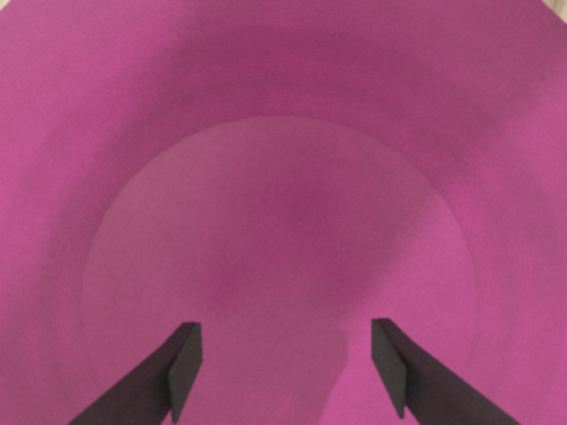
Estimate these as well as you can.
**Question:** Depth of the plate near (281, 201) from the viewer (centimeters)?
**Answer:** The depth is 13.1 cm.

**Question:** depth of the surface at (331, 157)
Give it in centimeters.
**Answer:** Close to 12.9 cm.

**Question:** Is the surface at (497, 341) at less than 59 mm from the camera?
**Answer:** No.

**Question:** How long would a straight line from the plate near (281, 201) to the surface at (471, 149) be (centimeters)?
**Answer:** About 6.5 cm.

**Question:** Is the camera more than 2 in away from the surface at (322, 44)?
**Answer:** Yes.

